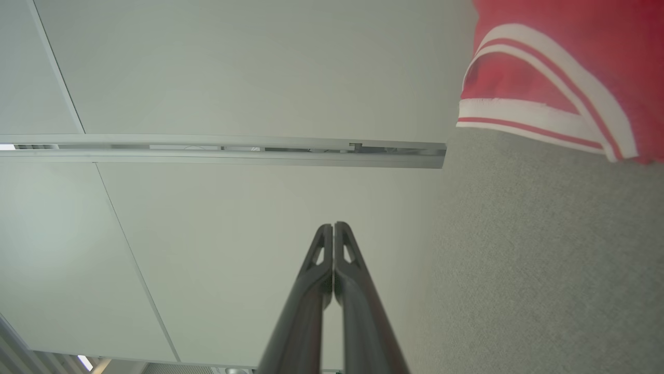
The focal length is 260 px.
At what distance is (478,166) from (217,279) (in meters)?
0.953

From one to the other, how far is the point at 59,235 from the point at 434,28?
1.300m

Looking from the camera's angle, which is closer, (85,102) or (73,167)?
(85,102)

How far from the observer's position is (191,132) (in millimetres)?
706

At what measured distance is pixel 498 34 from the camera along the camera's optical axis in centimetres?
16.1

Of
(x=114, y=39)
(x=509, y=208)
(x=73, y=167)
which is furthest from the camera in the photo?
(x=73, y=167)

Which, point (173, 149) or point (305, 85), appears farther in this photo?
point (173, 149)

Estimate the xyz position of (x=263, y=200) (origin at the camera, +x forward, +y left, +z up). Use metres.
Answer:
(0.786, 0.208, 0.019)

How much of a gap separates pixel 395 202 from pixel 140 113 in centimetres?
75.2

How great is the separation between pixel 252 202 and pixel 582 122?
0.763 meters

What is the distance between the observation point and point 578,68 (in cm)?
12.1

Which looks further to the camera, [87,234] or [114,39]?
[87,234]

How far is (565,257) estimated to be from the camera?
168 mm

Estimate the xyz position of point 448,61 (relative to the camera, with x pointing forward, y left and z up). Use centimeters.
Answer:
(57.9, -27.0, 33.3)

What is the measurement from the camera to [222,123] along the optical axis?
69.0 cm

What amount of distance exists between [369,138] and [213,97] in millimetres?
418

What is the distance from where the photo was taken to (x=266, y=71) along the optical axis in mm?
620

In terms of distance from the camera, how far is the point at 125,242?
2.766 feet

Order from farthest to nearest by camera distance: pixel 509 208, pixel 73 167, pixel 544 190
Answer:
pixel 73 167
pixel 509 208
pixel 544 190

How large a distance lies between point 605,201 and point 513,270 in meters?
0.094

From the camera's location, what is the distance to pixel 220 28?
1.920 feet

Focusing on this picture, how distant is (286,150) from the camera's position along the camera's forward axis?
71.7cm

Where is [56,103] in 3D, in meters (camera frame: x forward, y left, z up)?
(0.706, 0.798, 0.298)
